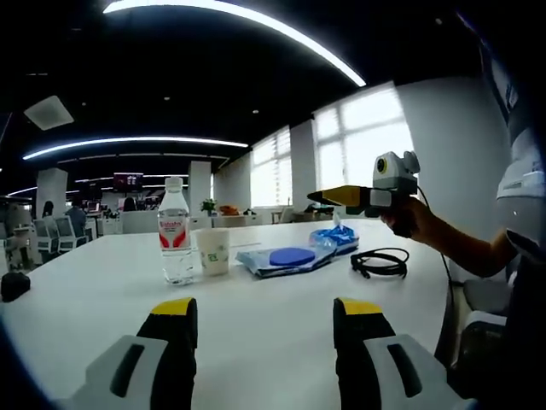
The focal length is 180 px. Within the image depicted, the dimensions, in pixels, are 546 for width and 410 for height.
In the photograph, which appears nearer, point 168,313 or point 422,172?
point 168,313

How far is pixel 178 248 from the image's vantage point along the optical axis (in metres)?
0.27

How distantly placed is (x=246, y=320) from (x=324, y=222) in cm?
138.7

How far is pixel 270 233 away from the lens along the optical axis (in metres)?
0.92

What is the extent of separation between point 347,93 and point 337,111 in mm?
414

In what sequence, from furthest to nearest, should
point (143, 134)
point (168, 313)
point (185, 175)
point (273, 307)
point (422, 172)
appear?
point (185, 175)
point (143, 134)
point (422, 172)
point (273, 307)
point (168, 313)

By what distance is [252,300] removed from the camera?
23.4cm

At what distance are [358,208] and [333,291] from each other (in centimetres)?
12.9

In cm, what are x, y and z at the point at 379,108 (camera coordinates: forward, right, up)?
(200.5, 164.5, 162.7)

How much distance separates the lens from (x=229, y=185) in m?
5.99

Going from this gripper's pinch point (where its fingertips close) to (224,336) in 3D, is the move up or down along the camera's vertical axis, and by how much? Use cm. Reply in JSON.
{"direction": "down", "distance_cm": 7.1}

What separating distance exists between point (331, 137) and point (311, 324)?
3.29 meters

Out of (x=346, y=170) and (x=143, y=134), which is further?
(x=143, y=134)

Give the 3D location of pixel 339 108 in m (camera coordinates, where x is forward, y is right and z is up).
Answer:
(2.640, 1.238, 1.899)

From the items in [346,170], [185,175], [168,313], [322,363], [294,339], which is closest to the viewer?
[168,313]

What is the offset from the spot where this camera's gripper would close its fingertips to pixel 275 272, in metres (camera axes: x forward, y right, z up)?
(0.204, 0.012, -0.056)

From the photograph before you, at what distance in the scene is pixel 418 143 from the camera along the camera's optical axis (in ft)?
5.22

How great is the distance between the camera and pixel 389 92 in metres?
1.79

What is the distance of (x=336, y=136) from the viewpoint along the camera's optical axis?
278.9 centimetres

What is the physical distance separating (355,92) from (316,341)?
133.98 inches

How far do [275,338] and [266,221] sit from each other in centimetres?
386.4

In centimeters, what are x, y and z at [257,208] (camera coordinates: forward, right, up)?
(481.1, -34.8, 18.6)

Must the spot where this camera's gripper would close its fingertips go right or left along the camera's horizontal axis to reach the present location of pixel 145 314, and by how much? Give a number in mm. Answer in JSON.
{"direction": "left", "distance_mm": 153}

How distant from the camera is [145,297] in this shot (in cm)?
20.3

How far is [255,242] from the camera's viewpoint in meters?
0.68

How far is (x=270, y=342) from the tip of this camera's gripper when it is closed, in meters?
0.07

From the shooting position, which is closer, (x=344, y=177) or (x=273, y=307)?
(x=273, y=307)
